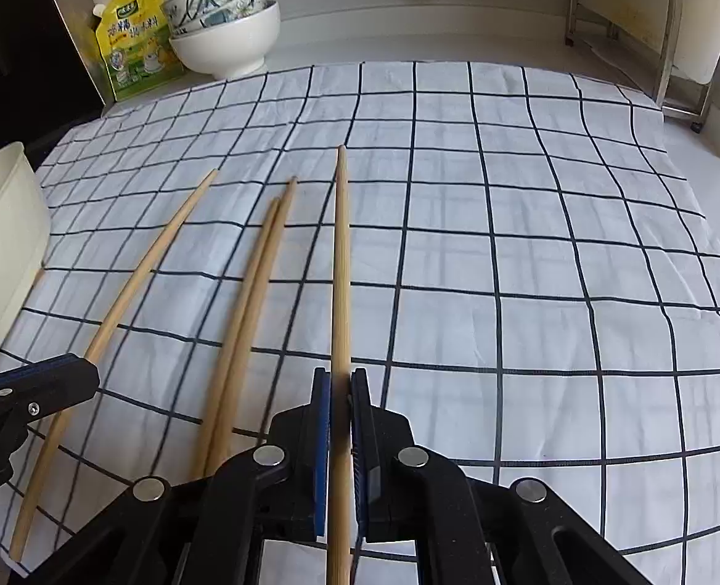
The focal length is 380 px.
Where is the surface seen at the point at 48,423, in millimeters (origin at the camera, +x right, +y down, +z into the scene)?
(-175, 75, 151)

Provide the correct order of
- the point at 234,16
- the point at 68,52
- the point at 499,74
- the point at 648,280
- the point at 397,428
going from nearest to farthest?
the point at 397,428
the point at 648,280
the point at 499,74
the point at 234,16
the point at 68,52

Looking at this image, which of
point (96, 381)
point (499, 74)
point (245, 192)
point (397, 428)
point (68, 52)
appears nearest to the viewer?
point (397, 428)

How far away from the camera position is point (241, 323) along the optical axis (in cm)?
17.4

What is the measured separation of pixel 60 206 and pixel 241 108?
207 millimetres

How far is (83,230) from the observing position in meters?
0.25

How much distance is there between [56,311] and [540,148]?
14.02 inches

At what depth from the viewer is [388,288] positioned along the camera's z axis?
0.589ft

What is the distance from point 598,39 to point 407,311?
0.49 meters

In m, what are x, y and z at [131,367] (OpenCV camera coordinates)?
(-0.117, 0.039, 0.167)

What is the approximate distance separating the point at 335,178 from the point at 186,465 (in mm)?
185

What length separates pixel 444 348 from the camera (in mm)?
158

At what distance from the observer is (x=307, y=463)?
7.7 cm

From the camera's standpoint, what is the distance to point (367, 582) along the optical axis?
0.348 feet

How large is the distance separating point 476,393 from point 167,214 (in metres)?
0.22

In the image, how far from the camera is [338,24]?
406 mm

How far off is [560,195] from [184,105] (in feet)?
1.18

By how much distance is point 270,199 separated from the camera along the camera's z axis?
8.97 inches

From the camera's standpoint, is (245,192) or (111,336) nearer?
(111,336)

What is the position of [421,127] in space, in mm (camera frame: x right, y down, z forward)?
(47, -121, 259)

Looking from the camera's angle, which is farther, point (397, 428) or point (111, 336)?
point (111, 336)

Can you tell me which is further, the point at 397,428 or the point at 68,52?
the point at 68,52

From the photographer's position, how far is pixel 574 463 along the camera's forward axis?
0.12 m
